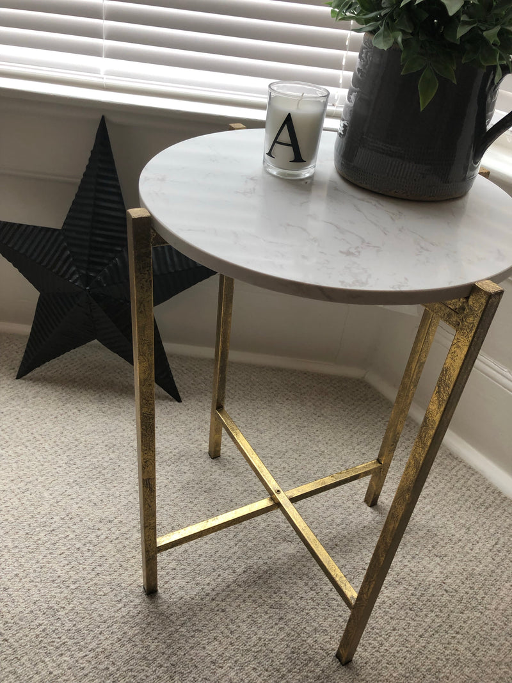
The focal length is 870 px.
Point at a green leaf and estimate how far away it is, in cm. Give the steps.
Pixel: (427, 87)
Edges: (422, 111), (430, 68)
Apparent size = √((430 - 422)² + (111 - 68)²) = 44 px
Real size ≈ 3.8 cm
Distance = focal length · real size / apparent size = 870 · 3.8 / 44 = 75.1 cm
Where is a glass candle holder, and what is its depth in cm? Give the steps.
Pixel: (294, 128)
Edges: (287, 177), (299, 82)
Apparent size = √((299 - 287)² + (177 - 82)²) = 96 px
Real size ≈ 9.3 cm
Distance = focal length · real size / apparent size = 870 · 9.3 / 96 = 84.3 cm
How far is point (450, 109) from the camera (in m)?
0.80
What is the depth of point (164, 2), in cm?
114.4
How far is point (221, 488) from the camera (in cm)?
118.5
